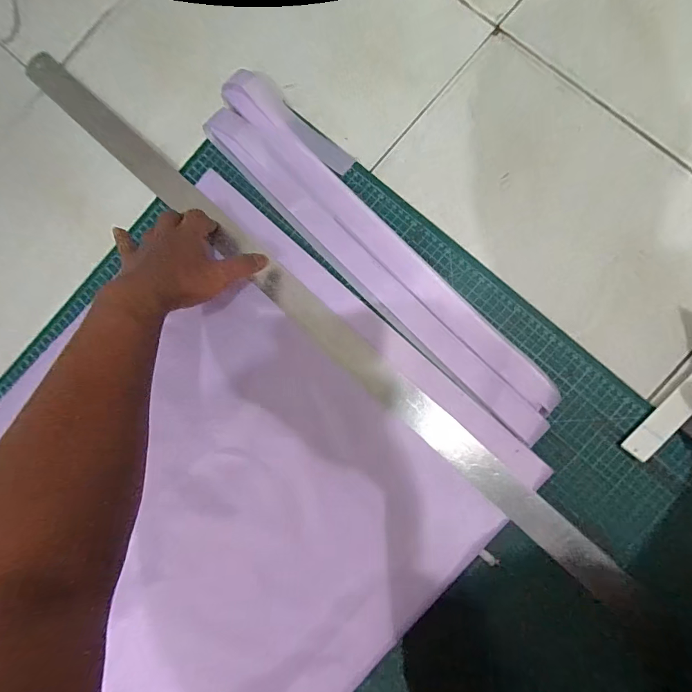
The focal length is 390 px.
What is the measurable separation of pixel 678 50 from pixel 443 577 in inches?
24.98

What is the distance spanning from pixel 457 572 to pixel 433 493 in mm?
87

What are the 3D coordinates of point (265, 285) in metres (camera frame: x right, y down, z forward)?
(-0.090, -0.068, 0.448)

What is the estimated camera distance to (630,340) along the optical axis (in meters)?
0.400

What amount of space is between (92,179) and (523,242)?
0.551 m

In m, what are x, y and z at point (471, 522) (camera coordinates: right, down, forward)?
(0.134, 0.187, 0.394)

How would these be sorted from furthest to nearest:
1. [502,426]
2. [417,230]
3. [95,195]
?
[95,195], [417,230], [502,426]

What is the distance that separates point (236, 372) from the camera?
443 millimetres

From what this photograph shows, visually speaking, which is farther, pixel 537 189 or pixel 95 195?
pixel 95 195

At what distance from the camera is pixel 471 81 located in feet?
1.488

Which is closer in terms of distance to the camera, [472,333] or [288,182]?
[472,333]

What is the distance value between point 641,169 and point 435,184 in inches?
8.65

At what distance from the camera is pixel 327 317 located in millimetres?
433

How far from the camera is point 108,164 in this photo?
0.542 meters

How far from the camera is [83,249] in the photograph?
1.753 ft

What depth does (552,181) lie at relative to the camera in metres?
0.426

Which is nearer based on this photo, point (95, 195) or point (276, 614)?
point (276, 614)

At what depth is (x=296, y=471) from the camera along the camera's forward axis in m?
0.428

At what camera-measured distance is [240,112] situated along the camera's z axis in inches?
17.90

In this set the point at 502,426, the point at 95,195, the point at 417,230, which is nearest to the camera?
the point at 502,426

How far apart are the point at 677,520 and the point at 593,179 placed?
1.227ft

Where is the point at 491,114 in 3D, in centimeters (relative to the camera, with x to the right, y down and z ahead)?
(17.0, -26.7, 44.7)

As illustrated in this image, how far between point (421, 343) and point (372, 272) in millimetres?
97
